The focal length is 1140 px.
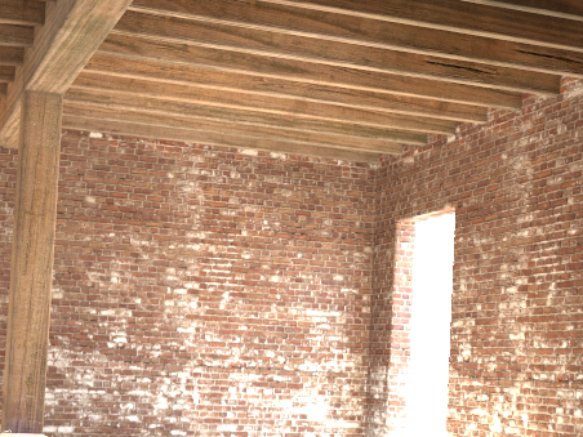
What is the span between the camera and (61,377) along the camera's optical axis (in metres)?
11.2

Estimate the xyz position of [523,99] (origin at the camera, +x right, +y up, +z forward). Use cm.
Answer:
(198, 101, 990)

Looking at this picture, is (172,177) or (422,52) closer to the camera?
(422,52)

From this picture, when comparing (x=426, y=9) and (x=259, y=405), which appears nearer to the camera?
(x=426, y=9)

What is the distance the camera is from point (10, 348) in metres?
8.55

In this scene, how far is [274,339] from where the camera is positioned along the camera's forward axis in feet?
39.5

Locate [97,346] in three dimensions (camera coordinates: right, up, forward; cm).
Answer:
(-195, -129, 1140)

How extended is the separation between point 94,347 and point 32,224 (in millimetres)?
2951

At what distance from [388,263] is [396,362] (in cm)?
106

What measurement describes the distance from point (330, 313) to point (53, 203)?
4.35 meters

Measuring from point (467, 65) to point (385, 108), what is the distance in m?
1.20

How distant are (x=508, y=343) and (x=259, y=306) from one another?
322 centimetres

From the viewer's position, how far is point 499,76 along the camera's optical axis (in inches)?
362

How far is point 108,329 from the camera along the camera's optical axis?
37.6 feet

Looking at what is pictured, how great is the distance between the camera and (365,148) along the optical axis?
12.0 metres

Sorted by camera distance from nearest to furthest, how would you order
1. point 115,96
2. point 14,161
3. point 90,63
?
point 90,63 → point 115,96 → point 14,161

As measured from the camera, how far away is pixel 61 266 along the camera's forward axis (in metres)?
11.4

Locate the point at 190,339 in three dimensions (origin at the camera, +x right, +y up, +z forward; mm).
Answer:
(-1047, -1260, 11738)

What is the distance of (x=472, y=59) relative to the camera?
847 cm

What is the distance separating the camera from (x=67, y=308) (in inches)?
446

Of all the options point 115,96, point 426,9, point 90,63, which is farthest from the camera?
point 115,96

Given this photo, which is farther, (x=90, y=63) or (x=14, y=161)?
(x=14, y=161)

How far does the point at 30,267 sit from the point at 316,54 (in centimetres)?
270
